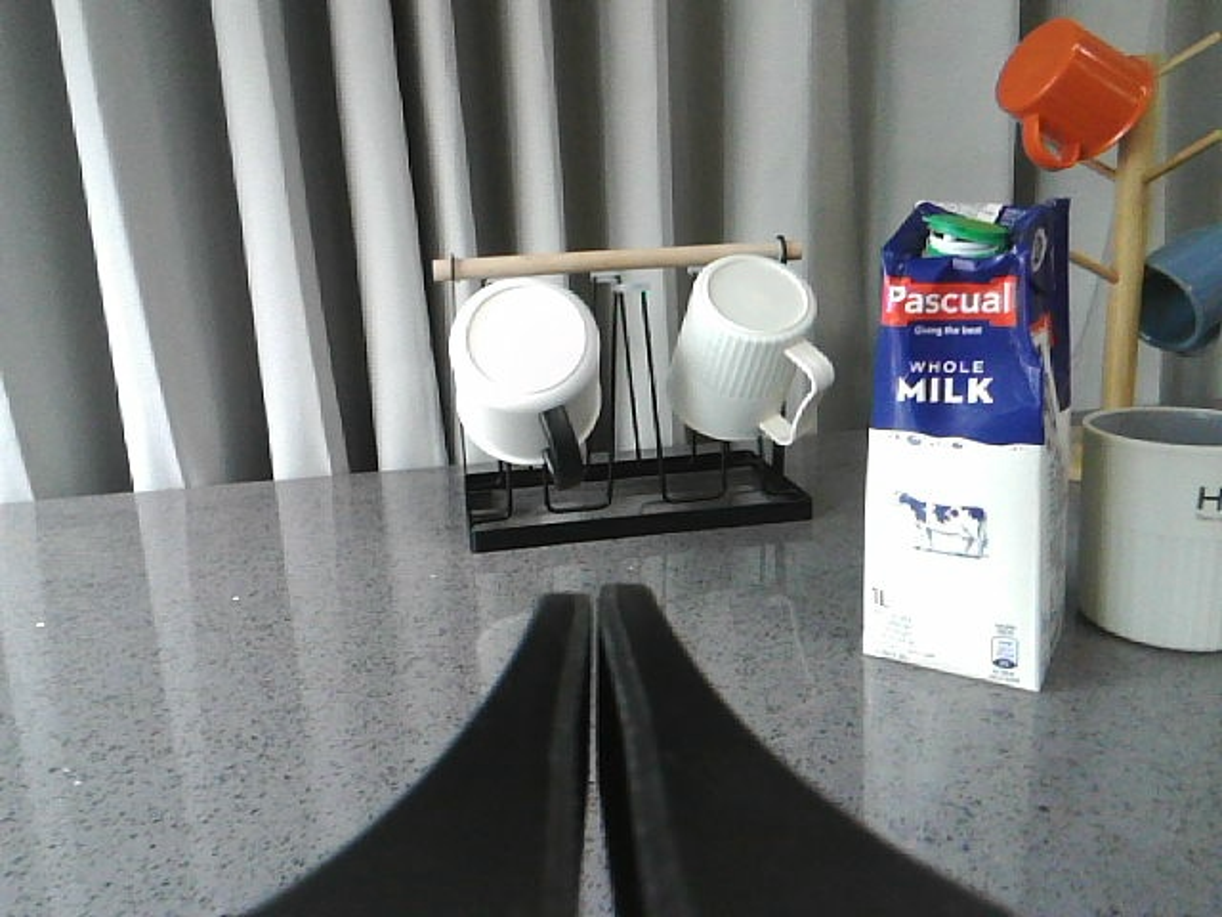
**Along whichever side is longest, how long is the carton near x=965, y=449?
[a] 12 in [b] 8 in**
[b] 8 in

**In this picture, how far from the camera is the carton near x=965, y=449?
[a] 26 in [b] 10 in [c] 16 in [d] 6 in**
[c] 16 in

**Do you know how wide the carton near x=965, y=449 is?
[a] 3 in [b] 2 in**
[a] 3 in

